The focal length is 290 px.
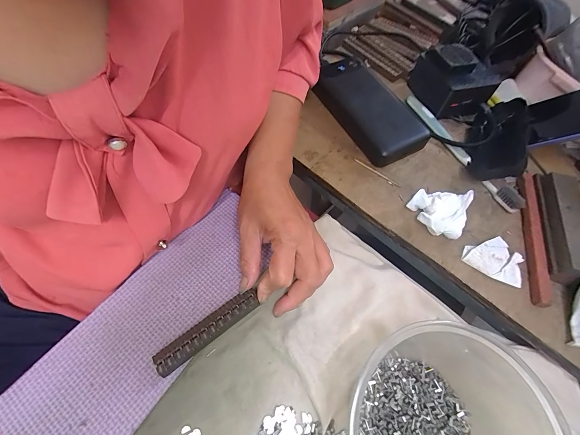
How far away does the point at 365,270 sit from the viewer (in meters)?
0.294

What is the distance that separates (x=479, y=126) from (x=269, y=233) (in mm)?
297

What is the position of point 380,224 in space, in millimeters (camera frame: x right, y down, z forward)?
(93, 8, 302)

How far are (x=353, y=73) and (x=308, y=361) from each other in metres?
0.329

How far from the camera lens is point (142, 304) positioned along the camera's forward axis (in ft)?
0.887

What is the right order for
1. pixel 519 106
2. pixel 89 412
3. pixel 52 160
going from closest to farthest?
pixel 52 160, pixel 89 412, pixel 519 106

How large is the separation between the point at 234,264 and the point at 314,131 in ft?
0.590

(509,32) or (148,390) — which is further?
(509,32)

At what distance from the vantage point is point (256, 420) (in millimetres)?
231

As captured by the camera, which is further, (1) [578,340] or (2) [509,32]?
(2) [509,32]

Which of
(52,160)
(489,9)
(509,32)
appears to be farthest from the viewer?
(489,9)

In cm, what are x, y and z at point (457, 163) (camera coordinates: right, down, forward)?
(19.5, -6.3, 34.3)

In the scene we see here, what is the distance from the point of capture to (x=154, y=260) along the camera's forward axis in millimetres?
290

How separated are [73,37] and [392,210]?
11.10 inches

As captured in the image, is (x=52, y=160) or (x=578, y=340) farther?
(x=578, y=340)

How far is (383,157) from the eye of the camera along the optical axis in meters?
0.319

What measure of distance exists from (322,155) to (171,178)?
0.603ft

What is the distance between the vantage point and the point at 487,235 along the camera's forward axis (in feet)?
0.973

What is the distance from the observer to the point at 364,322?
0.270 m

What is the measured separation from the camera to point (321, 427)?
231 mm

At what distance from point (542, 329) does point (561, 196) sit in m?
0.137

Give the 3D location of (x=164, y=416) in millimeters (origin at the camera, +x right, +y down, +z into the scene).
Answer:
(-97, 154, 227)

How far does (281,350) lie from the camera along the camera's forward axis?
25.4 centimetres
